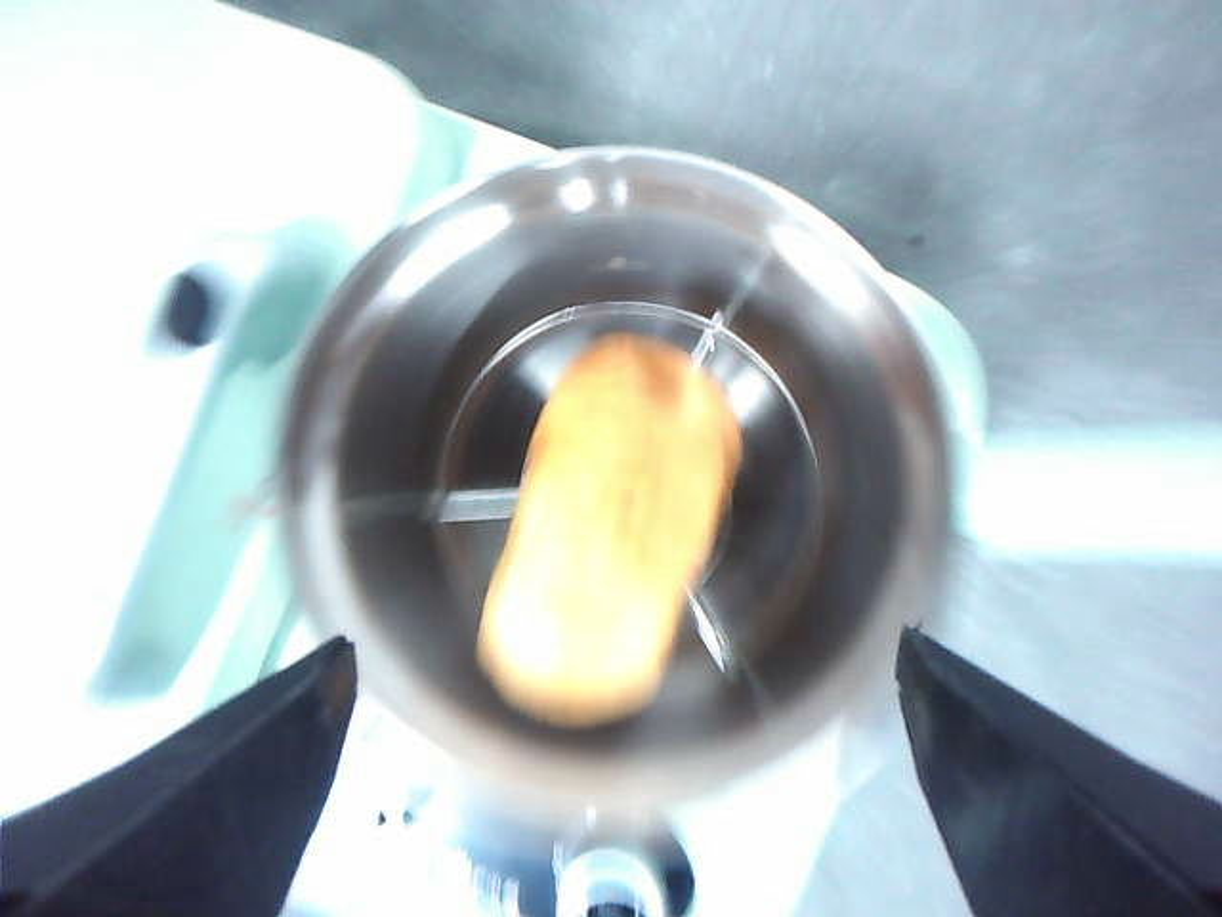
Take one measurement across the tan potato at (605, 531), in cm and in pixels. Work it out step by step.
Real span ~ 4.7 cm
Edges: (517, 502), (705, 565)
Span in pixels = sqrt((705 - 517)**2 + (565 - 502)**2) = 198 px
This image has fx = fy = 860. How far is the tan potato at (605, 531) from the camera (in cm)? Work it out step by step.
Distance = focal length * real span / span in pixels = 860 * 4.7 / 198 = 20.4 cm
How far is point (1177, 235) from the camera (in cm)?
31.5
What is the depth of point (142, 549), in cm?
22.2
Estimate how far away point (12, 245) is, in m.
0.256
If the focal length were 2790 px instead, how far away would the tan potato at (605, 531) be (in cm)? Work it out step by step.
Distance = focal length * real span / span in pixels = 2790 * 4.7 / 198 = 66.2 cm
